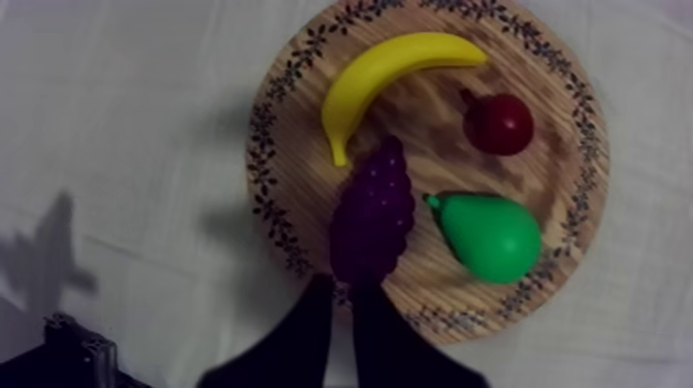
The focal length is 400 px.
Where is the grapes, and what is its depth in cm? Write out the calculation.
Location: (374, 211)
Endpoints: (340, 199), (408, 231)
Size in pixels = √((408 - 340)² + (231 - 199)²) = 75 px
Real size ≈ 5.2 cm
Depth = focal length × real size / size in pixels = 400 × 5.2 / 75 = 27.7 cm
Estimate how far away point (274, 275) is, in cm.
32.5
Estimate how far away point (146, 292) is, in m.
0.34
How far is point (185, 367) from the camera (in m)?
0.34
